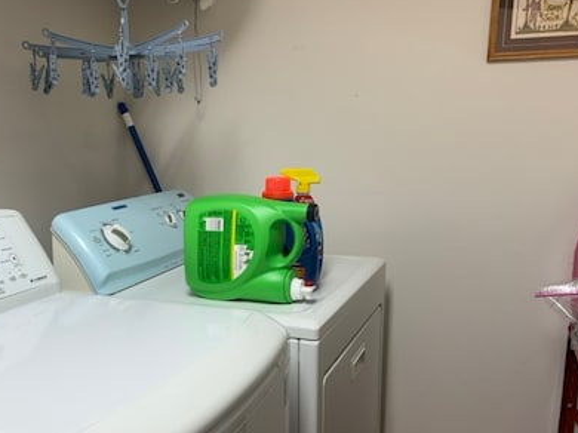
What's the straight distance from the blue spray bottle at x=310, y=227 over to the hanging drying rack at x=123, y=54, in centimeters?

About 58.8 cm.

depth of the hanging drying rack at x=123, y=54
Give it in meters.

The camera is 2.131 m from the hanging drying rack at x=123, y=54.

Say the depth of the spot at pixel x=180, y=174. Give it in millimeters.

2747 mm.

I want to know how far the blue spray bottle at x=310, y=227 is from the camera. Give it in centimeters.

The blue spray bottle at x=310, y=227 sits about 196.6 cm away.

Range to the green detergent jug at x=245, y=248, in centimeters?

Approximately 191.8 cm.

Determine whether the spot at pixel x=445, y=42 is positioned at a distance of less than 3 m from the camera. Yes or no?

yes

